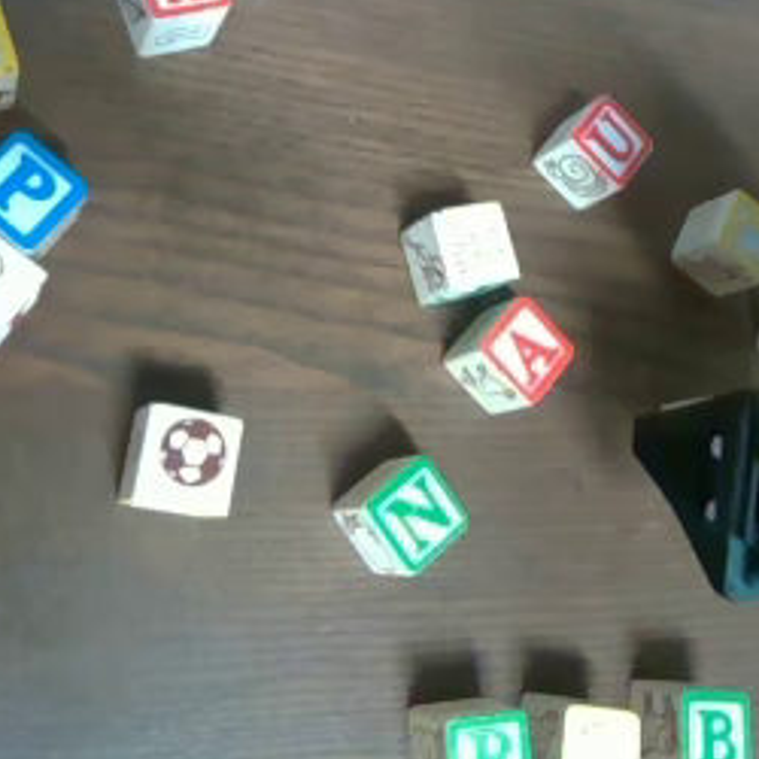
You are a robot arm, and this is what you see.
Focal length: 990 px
If the green block near x=721, y=745 were knocked directly away from the pale block near x=186, y=441, would it slide toward the left or right edge of the picture? Right
If someone accidentally deleted half the image and the pale block near x=186, y=441 vanished, which half went, left or right? Left
A caption banner slides in from one edge of the photo. From which edge, top or bottom, must it come to cover the green block near x=721, y=745 before the pale block near x=186, y=441? Bottom
